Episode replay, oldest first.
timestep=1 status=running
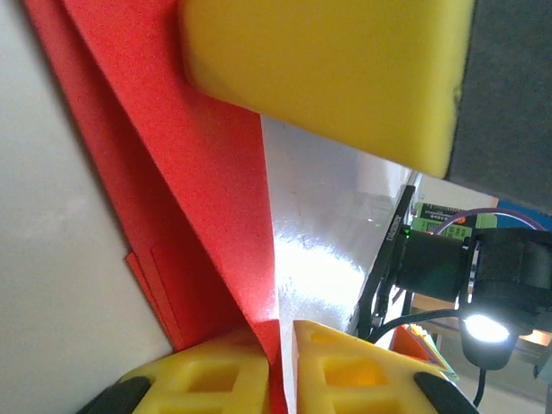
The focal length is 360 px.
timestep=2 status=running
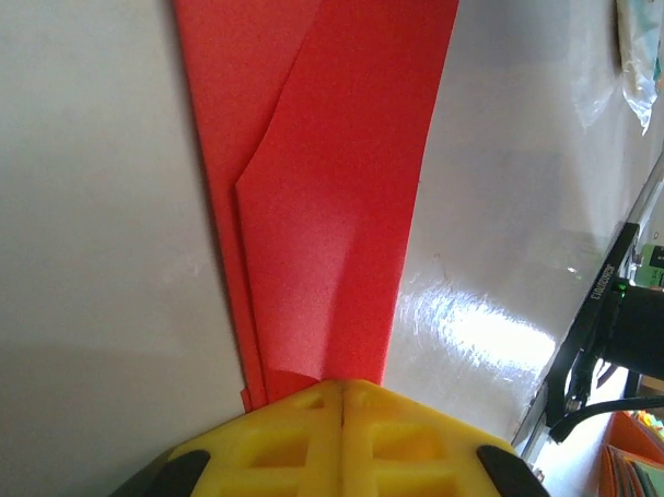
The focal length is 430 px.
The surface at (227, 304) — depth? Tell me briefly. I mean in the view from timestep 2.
About 7.1 cm.

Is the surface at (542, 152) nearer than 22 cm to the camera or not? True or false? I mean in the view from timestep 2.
True

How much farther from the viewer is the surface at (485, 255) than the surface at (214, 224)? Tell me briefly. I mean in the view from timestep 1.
Estimated 23.6 cm.

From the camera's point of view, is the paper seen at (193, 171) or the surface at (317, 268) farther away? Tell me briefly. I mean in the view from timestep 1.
The surface at (317, 268), it's more distant.

